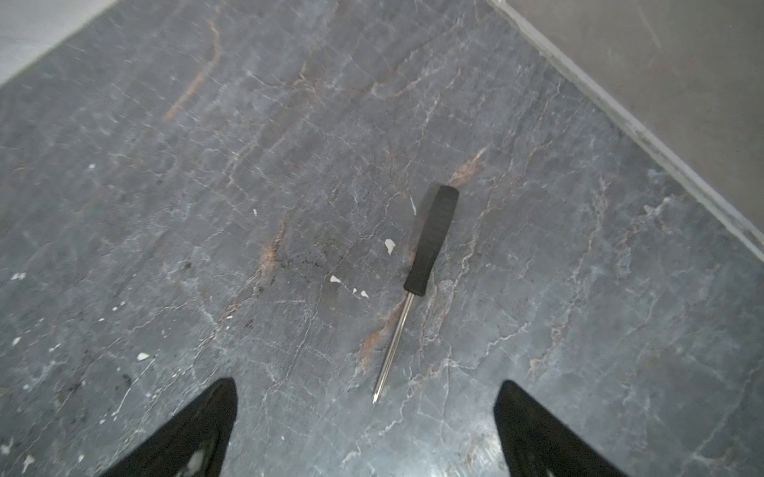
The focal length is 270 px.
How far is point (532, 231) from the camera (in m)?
0.188
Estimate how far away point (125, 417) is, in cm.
20.0
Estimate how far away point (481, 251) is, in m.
0.190
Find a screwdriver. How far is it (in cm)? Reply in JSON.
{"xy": [444, 204], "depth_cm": 18.9}
